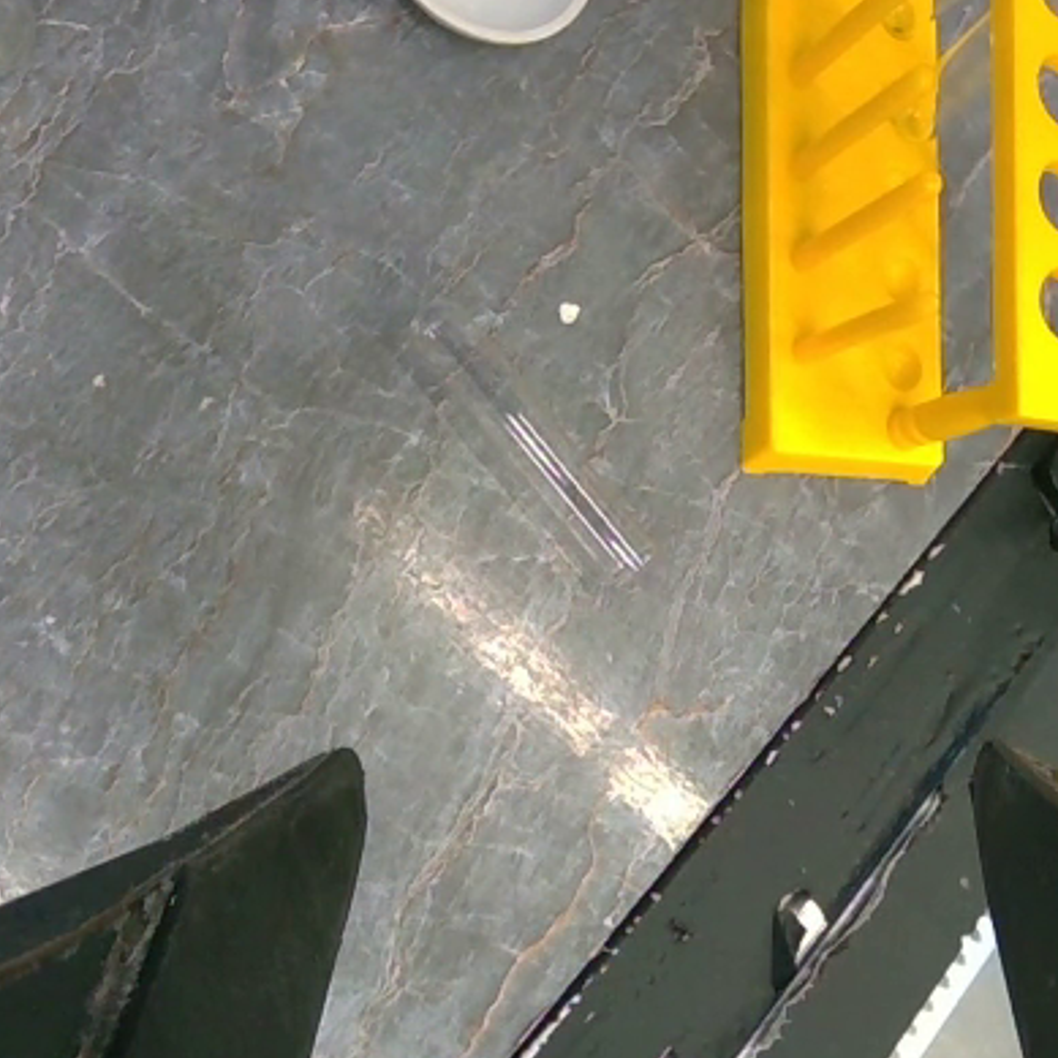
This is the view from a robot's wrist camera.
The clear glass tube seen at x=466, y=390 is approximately 2.2 centimeters in width.
